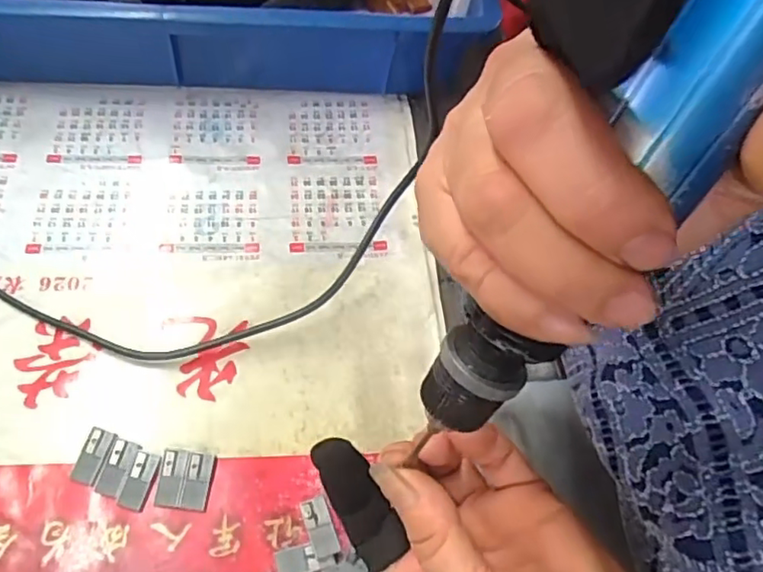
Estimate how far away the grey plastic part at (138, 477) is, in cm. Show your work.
Endpoints: (150, 452), (127, 509)
Real span ≈ 3.1 cm
Span in pixels = √((150 − 127)² + (509 − 452)²) = 61 px
Focal length ≈ 600 px
Distance from the camera = focal length × real span ÷ span in pixels = 600 × 3.1 ÷ 61 = 30.5 cm
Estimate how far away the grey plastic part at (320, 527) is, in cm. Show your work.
Endpoints: (310, 499), (330, 557)
Real span ≈ 3.1 cm
Span in pixels = √((330 − 310)² + (557 − 499)²) = 61 px
Distance from the camera = focal length × real span ÷ span in pixels = 600 × 3.1 ÷ 61 = 30.5 cm
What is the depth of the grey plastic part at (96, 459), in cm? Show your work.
Endpoints: (105, 430), (79, 483)
Real span ≈ 3.0 cm
Span in pixels = √((105 − 79)² + (483 − 430)²) = 59 px
Distance from the camera = focal length × real span ÷ span in pixels = 600 × 3.0 ÷ 59 = 30.5 cm
